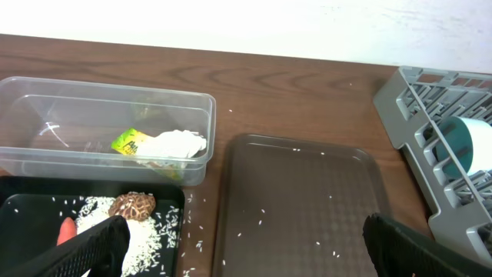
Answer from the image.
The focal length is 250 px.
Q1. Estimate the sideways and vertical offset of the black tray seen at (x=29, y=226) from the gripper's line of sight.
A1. left 30.3cm; down 18.8cm

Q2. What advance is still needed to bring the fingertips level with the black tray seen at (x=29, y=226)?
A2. 18.3cm

